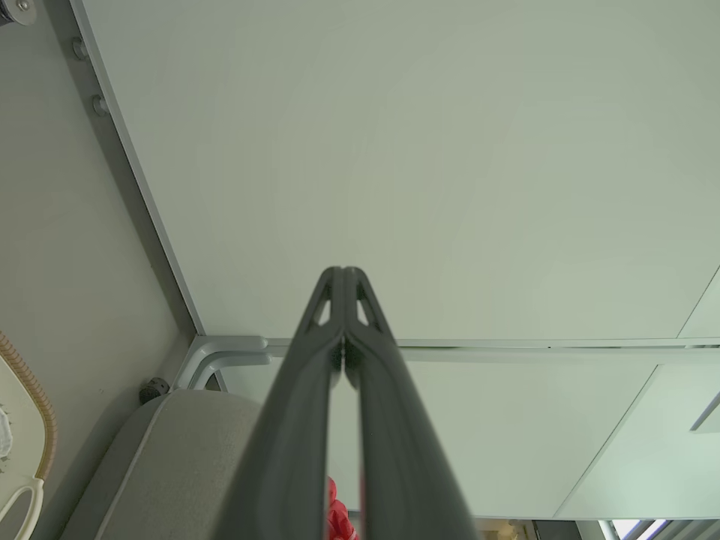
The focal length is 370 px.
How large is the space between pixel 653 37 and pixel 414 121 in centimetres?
34.6

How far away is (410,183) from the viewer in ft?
2.177

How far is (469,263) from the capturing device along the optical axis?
766mm

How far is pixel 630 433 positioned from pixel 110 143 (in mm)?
1518

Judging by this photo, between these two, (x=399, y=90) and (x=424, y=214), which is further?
(x=424, y=214)

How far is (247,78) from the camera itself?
1.818 ft

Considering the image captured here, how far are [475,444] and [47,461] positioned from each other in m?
1.102

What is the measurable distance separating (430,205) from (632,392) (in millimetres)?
776

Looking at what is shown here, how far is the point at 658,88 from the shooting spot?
0.553 meters

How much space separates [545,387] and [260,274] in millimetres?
777

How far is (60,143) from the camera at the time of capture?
1.791 ft

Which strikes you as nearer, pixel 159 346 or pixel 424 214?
pixel 424 214

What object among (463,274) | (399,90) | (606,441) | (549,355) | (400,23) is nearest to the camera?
(400,23)

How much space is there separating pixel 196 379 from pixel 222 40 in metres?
0.757

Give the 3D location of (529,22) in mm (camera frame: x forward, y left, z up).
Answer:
(506, -237, 347)

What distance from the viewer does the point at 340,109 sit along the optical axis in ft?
1.920

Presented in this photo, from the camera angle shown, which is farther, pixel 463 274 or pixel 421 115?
pixel 463 274

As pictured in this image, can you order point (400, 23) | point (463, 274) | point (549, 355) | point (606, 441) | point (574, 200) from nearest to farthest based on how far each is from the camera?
point (400, 23) < point (574, 200) < point (463, 274) < point (549, 355) < point (606, 441)

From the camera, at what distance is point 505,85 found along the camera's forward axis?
1.827 ft

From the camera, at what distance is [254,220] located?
28.06 inches

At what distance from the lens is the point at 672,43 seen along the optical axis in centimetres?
51.4

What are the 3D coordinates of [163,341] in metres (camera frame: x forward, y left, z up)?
(0.854, 0.475, -0.174)

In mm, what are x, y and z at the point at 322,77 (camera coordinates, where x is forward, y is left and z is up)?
(556, 57, 301)
